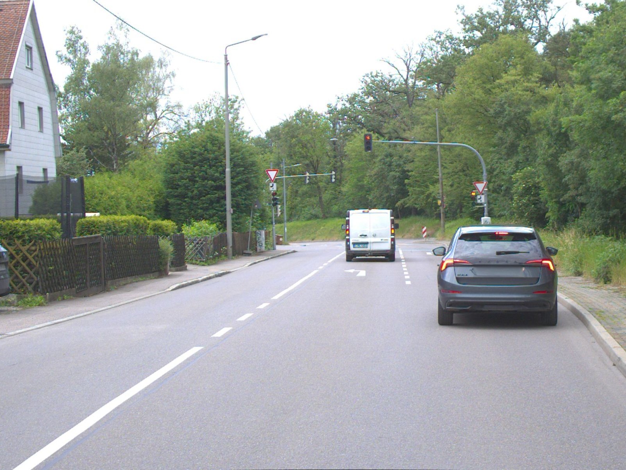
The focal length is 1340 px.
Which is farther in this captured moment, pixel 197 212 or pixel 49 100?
pixel 49 100

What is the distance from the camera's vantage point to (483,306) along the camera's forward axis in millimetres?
18265

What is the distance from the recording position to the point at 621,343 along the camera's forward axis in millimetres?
16218

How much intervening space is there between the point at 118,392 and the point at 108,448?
3.24m

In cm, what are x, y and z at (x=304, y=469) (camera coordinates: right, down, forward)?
(-5, 151, 873)

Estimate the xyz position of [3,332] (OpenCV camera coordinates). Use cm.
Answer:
(-478, 149, 2077)

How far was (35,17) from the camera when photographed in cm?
6412

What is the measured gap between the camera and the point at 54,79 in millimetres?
68147

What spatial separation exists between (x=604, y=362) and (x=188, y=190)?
4615cm

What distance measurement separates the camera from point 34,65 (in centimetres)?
6380

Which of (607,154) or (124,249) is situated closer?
(124,249)

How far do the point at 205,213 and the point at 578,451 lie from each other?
2000 inches

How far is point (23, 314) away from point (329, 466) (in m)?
17.4

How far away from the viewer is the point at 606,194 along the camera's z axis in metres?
61.0

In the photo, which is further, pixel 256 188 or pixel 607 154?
pixel 256 188

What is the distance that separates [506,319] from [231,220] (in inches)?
1634

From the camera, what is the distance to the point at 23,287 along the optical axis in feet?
85.7

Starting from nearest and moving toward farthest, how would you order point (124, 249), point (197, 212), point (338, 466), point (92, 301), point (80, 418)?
point (338, 466)
point (80, 418)
point (92, 301)
point (124, 249)
point (197, 212)

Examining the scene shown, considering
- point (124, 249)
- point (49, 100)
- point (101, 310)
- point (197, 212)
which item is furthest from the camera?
point (49, 100)

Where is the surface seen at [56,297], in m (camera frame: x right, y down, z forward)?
(-5.06, 1.23, 26.59)

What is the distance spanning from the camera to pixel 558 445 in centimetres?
964

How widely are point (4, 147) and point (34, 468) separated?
52103 mm

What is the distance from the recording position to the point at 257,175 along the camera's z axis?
60.7m
